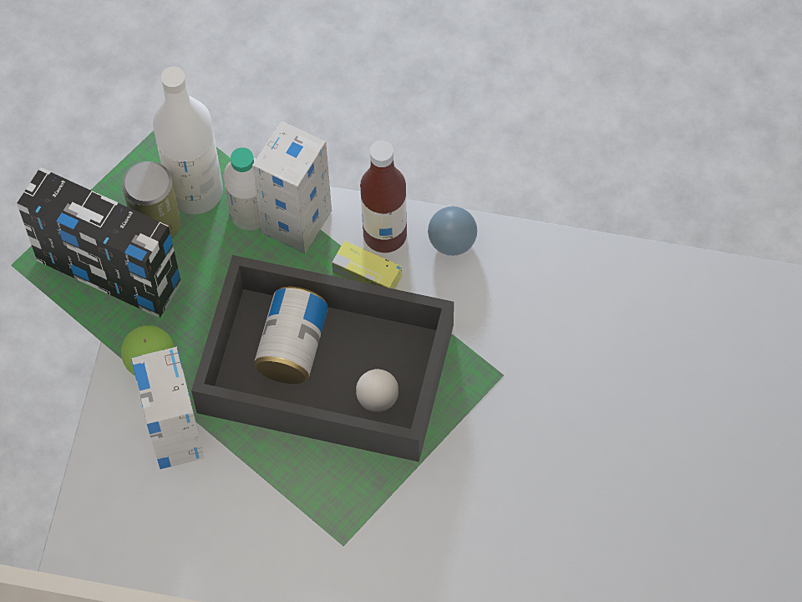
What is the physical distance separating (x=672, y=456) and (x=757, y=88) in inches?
52.90

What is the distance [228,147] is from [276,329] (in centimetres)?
118.4

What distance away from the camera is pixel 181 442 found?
9.560 ft

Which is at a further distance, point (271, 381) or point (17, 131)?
point (17, 131)

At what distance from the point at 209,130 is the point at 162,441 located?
411mm

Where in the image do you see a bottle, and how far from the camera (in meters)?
[187,145], 2.964 meters

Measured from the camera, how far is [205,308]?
3072 mm

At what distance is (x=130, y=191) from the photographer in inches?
118.54

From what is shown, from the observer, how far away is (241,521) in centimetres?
294.4

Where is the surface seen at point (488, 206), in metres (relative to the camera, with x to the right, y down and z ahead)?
(0.154, -0.166, 4.051)

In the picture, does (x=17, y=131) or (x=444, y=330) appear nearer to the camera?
(x=444, y=330)

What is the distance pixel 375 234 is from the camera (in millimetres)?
3061

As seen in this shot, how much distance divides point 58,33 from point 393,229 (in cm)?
138.0

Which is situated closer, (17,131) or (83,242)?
(83,242)

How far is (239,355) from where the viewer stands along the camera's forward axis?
3039mm

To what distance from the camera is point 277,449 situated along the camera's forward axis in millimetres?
2984

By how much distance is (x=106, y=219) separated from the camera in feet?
9.648

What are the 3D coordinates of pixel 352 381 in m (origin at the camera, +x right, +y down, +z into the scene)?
(-0.063, 0.106, 3.021)
